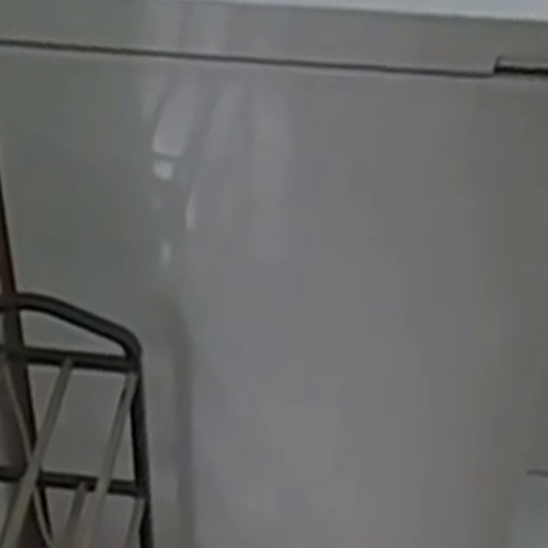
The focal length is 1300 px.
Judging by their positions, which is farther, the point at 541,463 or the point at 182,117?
the point at 541,463

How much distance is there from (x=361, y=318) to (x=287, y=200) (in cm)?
21.6

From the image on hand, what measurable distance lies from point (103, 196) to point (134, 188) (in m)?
0.030

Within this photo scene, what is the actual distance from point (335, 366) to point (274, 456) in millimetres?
150

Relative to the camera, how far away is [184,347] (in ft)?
4.307

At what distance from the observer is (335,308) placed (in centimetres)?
131.3

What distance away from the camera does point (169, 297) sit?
1.248 metres

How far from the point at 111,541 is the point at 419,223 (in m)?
0.445

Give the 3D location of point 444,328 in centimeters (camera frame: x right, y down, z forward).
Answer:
(17.9, 5.8, 138.7)

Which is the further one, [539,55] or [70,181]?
[70,181]

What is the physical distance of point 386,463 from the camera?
1.524 meters

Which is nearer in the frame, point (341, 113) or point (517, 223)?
point (341, 113)

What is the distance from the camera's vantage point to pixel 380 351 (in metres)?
1.384

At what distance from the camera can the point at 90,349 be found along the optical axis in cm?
112.3

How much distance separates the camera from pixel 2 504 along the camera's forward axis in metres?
1.309

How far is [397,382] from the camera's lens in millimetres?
1437

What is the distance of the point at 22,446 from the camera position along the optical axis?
4.082 ft

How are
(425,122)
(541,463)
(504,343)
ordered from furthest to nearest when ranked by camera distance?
(541,463), (504,343), (425,122)

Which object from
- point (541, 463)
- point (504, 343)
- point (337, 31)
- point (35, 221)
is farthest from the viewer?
point (541, 463)

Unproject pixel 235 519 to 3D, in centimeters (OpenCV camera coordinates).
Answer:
(-4.5, 28.7, 150.8)

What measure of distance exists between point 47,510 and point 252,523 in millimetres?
306

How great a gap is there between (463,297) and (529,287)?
7.0cm

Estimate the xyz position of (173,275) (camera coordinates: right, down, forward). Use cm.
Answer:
(-9.5, 0.2, 123.2)
